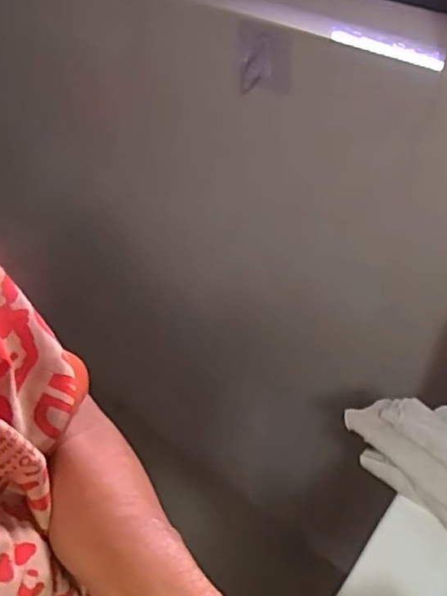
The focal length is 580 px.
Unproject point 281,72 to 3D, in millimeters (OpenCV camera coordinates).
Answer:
(59, -231, 578)

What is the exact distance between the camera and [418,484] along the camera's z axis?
1.443ft

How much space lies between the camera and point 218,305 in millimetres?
939

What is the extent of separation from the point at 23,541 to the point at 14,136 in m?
0.78

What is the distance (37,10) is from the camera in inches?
31.83

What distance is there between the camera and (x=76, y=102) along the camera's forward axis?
34.04 inches

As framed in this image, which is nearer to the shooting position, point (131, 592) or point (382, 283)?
point (131, 592)

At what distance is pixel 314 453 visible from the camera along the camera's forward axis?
970 mm

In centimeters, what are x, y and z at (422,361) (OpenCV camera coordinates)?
(26.7, 8.6, 77.4)

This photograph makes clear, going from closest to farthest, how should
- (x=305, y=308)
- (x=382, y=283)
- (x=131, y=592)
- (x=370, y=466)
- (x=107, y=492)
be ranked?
(x=131, y=592), (x=107, y=492), (x=370, y=466), (x=382, y=283), (x=305, y=308)

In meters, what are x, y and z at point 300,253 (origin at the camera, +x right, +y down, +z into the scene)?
(0.106, -0.061, 0.792)

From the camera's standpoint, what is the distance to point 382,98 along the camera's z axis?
1.772ft

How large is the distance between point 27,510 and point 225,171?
1.754 ft

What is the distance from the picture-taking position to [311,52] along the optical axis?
0.54 metres

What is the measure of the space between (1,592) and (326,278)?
581 mm

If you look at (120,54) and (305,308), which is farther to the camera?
(305,308)

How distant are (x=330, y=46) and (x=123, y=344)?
690 millimetres

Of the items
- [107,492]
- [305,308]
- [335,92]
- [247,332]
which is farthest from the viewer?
[247,332]

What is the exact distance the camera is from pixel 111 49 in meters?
0.77

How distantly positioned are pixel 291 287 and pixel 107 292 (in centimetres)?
35.9

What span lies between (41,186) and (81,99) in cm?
19.2

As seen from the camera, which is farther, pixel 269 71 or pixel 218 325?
pixel 218 325

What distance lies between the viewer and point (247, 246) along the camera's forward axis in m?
0.84
